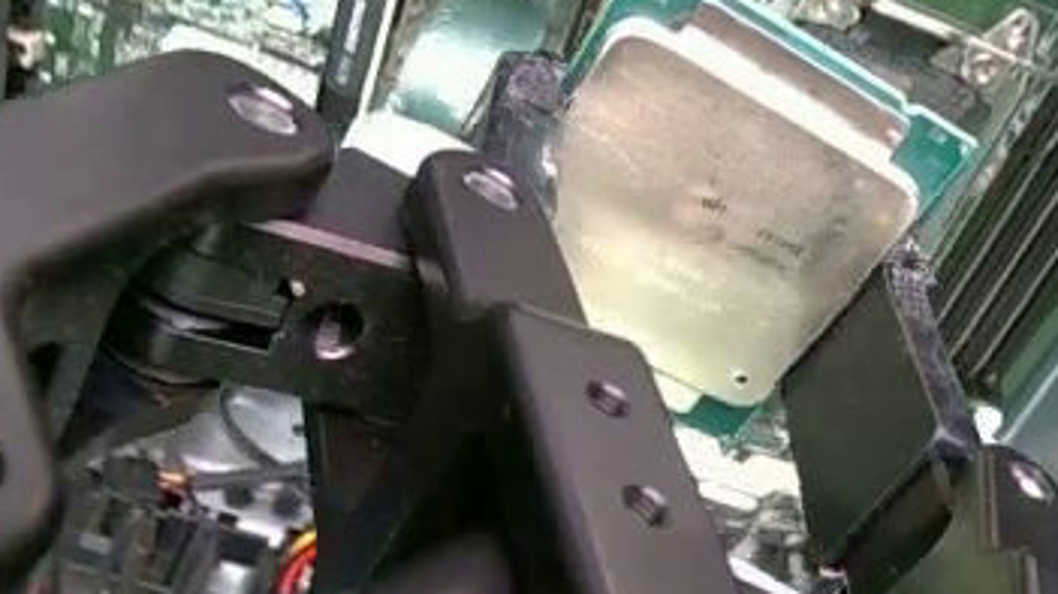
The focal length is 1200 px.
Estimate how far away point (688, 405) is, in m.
0.166
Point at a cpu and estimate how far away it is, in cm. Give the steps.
Location: (727, 200)
Edge pixels: (568, 99), (861, 285)
Size in pixels = √((861 - 568)² + (285 - 99)²) = 347 px
Real size ≈ 4.4 cm
Distance = focal length × real size / size in pixels = 1200 × 4.4 / 347 = 15.2 cm
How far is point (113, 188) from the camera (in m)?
0.085
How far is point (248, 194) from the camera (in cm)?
9.7
